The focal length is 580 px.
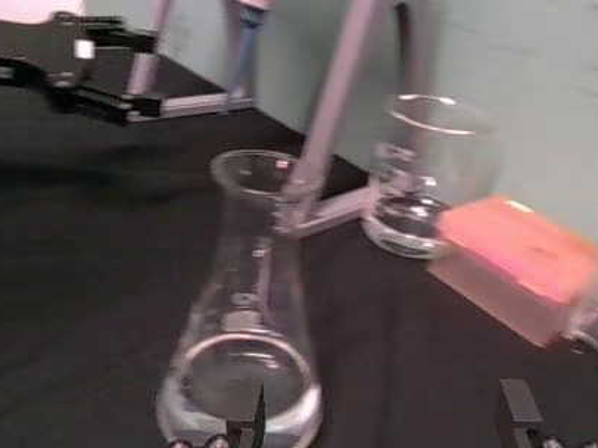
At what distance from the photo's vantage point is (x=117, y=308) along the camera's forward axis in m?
0.385

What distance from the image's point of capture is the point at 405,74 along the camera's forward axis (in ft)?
1.639

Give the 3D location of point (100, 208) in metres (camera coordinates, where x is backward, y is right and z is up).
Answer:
(-0.488, -0.160, 0.013)

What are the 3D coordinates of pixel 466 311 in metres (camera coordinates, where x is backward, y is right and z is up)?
(-0.425, 0.125, -0.065)

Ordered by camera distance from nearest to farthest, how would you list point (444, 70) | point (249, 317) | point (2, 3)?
point (249, 317) < point (444, 70) < point (2, 3)

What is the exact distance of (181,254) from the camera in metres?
0.445

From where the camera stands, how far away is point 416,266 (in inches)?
18.57

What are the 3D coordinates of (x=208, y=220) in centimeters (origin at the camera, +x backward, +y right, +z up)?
(-49.3, -7.4, 0.3)

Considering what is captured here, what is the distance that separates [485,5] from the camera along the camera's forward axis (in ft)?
1.553

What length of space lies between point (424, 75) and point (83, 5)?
80.0 cm

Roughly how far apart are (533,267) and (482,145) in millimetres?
105

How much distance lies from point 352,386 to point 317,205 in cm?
20.2

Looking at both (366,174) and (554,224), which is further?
(366,174)

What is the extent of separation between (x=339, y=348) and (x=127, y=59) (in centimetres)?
60.8

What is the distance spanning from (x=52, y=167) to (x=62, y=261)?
150 mm

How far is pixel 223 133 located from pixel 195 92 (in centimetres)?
14.7

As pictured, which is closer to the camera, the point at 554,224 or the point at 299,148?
the point at 554,224

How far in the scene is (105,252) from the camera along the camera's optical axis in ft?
1.430

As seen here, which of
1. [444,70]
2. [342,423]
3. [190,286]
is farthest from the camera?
[444,70]

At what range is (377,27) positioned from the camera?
43.6 cm

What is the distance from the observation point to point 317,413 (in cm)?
31.0

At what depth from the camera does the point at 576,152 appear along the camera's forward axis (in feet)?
1.446

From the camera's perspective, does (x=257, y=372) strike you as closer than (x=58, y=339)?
Yes
